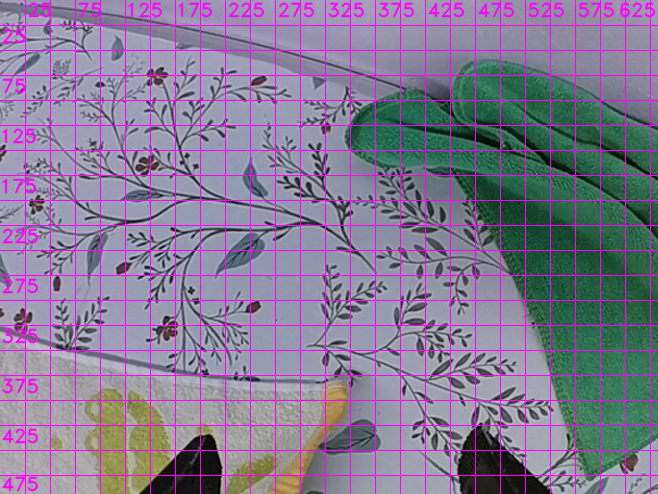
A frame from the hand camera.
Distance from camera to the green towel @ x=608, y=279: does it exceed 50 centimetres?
no
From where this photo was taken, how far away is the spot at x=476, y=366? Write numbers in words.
twenty-one centimetres
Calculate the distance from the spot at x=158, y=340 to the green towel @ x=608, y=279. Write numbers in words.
twenty-seven centimetres
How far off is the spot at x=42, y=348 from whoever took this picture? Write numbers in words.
twenty-two centimetres
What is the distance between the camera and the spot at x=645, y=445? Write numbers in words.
nineteen centimetres
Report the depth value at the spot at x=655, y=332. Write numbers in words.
twenty-one centimetres
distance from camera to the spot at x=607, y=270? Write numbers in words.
twenty-two centimetres
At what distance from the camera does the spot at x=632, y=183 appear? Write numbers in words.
twenty centimetres
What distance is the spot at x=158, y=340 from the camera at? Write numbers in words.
twenty-two centimetres
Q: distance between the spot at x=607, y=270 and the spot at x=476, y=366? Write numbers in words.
eleven centimetres
